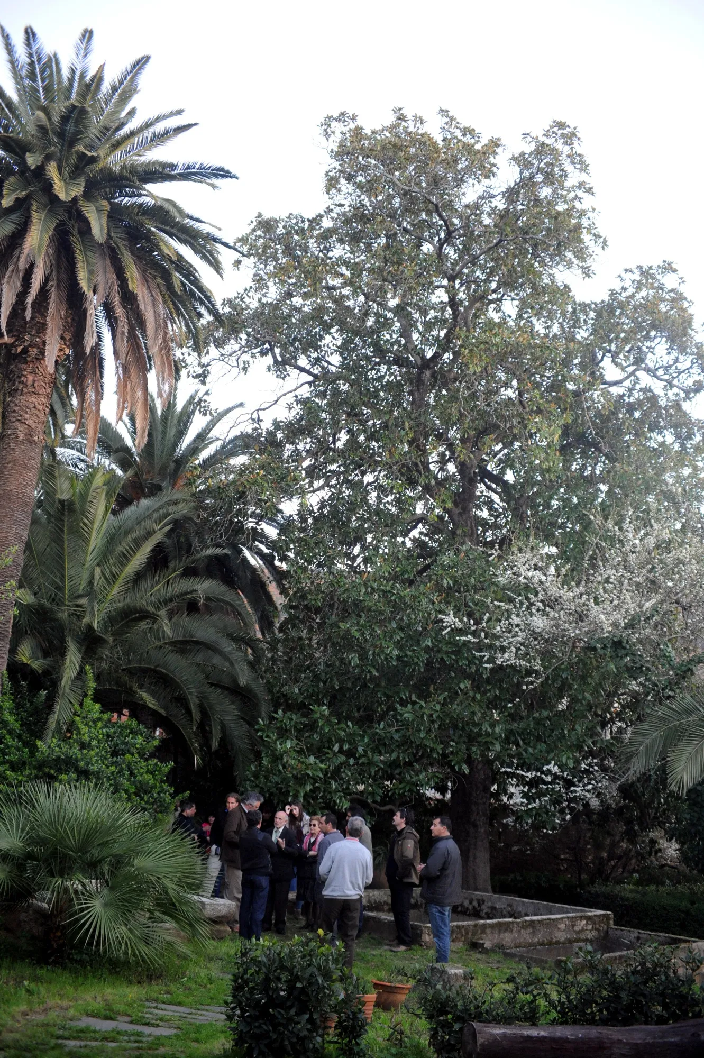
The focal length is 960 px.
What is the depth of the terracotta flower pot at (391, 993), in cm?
808.6
